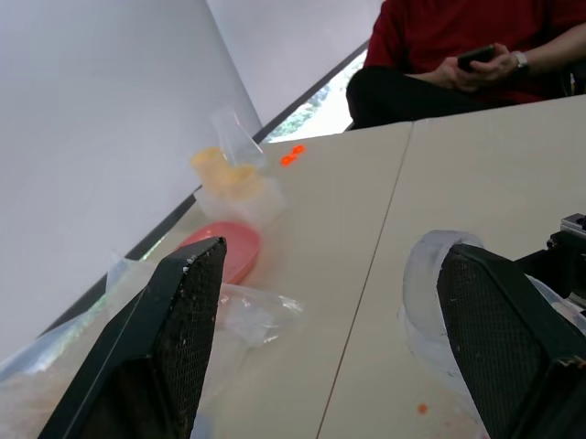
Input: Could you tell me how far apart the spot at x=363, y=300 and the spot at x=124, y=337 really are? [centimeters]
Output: 33.3 centimeters
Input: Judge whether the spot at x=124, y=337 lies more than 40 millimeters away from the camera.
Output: Yes
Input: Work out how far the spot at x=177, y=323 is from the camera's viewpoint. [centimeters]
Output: 6.7 centimeters
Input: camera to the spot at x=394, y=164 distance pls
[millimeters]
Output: 560 millimeters
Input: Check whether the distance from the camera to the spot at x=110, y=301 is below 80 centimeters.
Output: Yes
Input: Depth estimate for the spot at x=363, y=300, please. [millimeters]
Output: 372 millimeters
